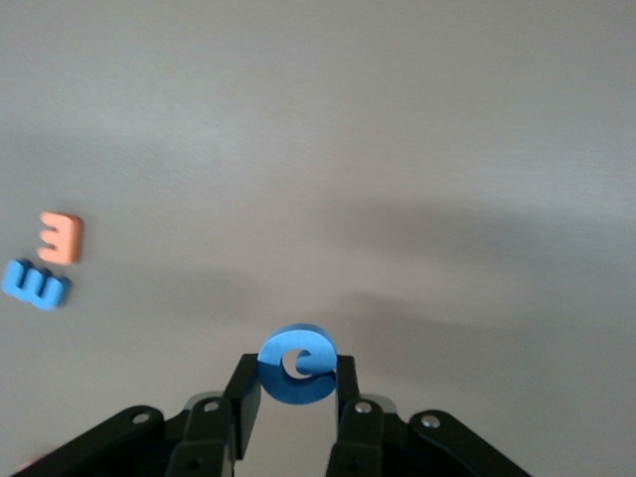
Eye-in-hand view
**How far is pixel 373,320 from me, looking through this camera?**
0.25 m

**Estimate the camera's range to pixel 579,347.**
0.25 m

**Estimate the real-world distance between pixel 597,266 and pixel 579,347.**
0.05 m

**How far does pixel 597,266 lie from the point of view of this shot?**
0.24 m

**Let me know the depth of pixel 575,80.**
0.22 m

